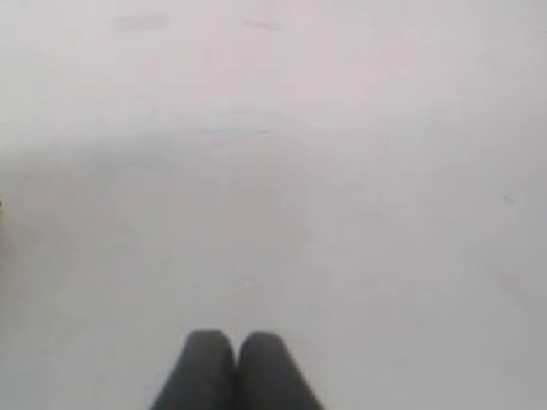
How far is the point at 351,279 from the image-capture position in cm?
38.6

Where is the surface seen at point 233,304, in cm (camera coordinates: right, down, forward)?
(-1.8, 4.4, 37.6)

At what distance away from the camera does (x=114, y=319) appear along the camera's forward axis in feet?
1.213

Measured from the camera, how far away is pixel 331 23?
0.622 metres

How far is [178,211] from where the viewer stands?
0.434 meters

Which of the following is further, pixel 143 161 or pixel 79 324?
pixel 143 161

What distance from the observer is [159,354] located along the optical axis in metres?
0.352

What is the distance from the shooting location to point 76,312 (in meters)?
0.374

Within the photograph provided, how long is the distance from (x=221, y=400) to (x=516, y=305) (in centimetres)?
29.5

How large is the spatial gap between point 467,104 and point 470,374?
0.220 metres

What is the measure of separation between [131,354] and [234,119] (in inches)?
7.80

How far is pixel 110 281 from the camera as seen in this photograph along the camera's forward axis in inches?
15.37

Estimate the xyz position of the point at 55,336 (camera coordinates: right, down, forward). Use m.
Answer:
(-0.093, 0.056, 0.362)

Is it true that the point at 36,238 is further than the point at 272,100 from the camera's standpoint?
No

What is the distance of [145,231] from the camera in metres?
0.422

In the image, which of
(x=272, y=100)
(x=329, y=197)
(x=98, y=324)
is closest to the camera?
(x=98, y=324)

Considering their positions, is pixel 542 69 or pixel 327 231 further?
pixel 542 69

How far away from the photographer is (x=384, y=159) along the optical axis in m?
0.468

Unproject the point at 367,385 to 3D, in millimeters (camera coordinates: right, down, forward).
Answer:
(36, 69, 334)

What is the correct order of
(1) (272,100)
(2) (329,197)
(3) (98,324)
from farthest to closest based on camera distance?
(1) (272,100) > (2) (329,197) > (3) (98,324)

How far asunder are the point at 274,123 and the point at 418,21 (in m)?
0.175

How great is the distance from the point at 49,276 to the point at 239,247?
0.091 meters

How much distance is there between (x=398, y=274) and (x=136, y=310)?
118mm
